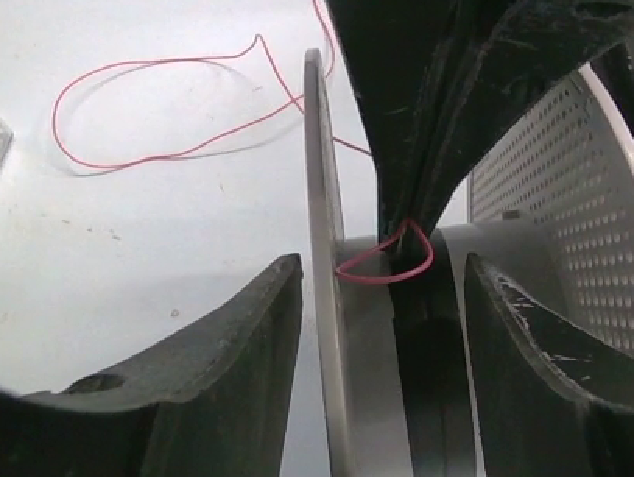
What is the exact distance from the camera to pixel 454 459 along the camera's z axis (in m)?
0.167

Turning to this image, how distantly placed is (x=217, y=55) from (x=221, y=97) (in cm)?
3.4

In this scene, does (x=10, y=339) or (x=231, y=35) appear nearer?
(x=10, y=339)

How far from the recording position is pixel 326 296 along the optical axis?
10.6 centimetres

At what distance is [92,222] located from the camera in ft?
1.148

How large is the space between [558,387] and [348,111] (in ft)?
1.005

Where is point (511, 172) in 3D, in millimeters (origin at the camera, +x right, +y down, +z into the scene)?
(64, -22, 194)

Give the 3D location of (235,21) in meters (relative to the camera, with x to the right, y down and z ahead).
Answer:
(-0.053, -0.144, 0.403)

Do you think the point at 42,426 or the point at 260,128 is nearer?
the point at 42,426

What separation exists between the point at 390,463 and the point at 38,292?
23.8 cm

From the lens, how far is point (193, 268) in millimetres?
332

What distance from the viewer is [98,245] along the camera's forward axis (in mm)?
343

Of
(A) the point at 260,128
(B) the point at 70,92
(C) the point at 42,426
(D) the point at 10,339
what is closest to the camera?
(C) the point at 42,426

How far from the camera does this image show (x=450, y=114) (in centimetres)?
12.2

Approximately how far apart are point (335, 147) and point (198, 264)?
0.101 m

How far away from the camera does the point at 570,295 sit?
154 mm

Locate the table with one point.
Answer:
[151, 114]

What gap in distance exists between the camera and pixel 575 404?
62 mm
